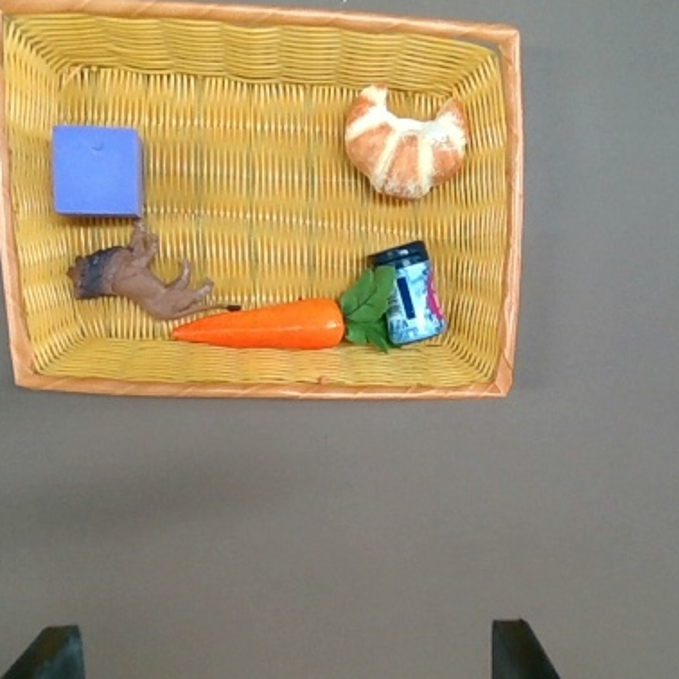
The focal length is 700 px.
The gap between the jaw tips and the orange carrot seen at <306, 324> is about 42.2 cm.
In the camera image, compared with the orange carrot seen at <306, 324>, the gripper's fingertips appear lower.
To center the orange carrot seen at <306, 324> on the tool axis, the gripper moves 1.0 cm left and 5.8 cm up.
